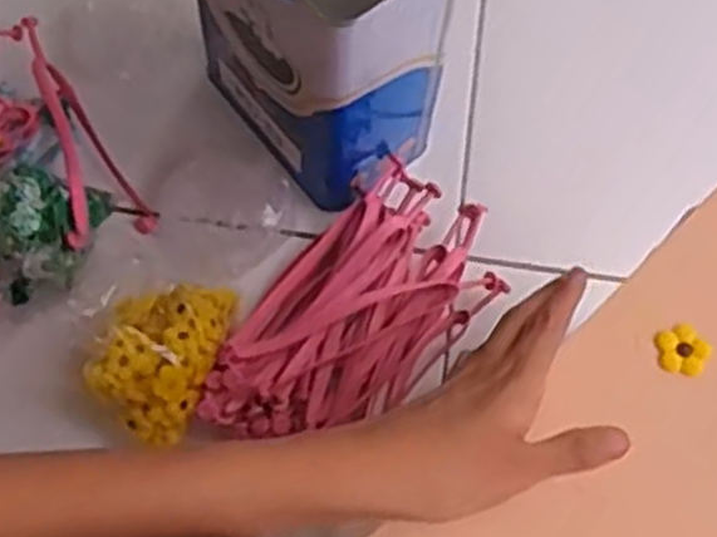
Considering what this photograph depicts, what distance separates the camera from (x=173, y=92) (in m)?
0.746

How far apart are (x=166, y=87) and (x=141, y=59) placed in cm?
2.9

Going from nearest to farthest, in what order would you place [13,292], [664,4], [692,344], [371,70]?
[692,344], [371,70], [13,292], [664,4]

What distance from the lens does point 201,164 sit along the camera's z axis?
0.729 meters

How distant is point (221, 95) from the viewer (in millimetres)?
746

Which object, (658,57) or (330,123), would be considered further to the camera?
(658,57)

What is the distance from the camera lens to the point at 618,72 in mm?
958

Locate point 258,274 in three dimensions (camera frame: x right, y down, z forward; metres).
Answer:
(-0.073, 0.004, 0.720)

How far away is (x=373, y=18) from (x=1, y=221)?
11.53 inches

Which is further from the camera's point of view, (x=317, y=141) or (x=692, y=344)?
(x=317, y=141)

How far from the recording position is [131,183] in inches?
28.69

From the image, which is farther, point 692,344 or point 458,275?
point 458,275

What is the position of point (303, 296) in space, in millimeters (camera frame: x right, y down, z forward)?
(-38, 20, 687)

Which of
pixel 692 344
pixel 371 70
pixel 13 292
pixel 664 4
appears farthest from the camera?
pixel 664 4

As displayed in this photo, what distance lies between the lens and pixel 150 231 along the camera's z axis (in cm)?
72.3

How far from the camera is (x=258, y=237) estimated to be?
2.290 feet

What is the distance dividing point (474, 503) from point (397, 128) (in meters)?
0.388

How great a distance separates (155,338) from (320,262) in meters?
0.127

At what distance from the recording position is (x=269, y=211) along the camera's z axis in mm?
680

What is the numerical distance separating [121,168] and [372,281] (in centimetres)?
21.1

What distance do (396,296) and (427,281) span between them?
0.080ft

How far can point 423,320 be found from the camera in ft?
2.258

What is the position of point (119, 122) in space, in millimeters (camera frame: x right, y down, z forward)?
(-179, -110, 738)
